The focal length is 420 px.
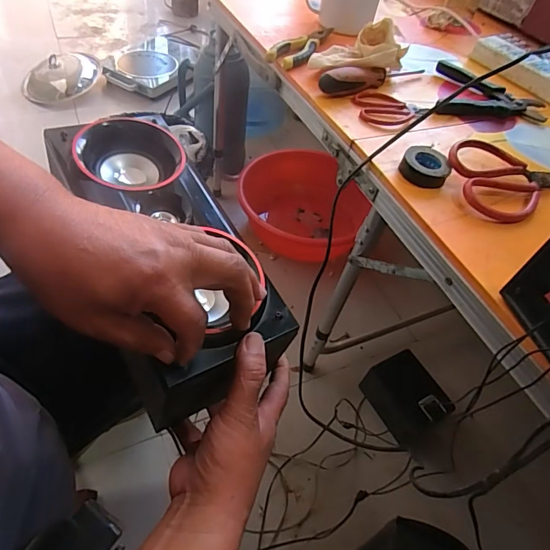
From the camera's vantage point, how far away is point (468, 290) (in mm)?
397

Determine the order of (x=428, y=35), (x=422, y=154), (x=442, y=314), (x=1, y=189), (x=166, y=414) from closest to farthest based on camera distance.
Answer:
(x=1, y=189) < (x=166, y=414) < (x=422, y=154) < (x=428, y=35) < (x=442, y=314)

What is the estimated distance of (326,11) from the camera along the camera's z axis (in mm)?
731

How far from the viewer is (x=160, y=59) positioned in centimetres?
155.9

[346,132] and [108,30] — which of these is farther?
[108,30]

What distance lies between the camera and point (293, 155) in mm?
1170

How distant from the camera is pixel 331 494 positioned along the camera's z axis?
0.750 meters

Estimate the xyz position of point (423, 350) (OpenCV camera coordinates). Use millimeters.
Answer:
(347, 176, 991)

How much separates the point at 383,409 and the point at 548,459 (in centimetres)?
30.1

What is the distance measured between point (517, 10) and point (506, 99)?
322 mm

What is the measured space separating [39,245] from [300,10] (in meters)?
0.740

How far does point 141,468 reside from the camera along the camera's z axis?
73.4cm

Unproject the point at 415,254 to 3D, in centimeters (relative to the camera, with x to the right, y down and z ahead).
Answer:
(15.1, -2.2, 45.2)

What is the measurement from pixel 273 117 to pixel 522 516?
1.240 metres

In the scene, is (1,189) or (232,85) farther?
(232,85)

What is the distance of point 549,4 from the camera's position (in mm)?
731

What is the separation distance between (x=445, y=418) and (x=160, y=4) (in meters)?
2.219

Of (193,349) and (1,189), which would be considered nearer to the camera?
(1,189)

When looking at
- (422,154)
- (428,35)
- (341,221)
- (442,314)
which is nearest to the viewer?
(422,154)

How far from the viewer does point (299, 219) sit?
1197 millimetres

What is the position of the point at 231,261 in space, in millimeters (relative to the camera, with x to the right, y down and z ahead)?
(-29, -9, 273)

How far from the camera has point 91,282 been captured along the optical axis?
8.99 inches

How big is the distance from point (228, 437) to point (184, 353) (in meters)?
0.064
